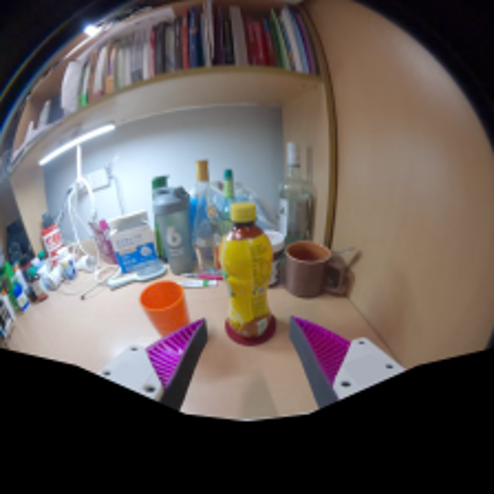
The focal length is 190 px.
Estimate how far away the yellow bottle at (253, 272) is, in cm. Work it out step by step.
Real size ≈ 5.7 cm
Opposite edges: (224, 274), (270, 272)
Size in the image = sqrt((270 - 224)^2 + (274 - 272)^2) = 46 px
Depth = focal length * real size / size in the image = 190 * 5.7 / 46 = 23.5 cm
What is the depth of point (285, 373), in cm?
23.4
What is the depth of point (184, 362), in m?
0.09
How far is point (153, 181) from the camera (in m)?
0.46
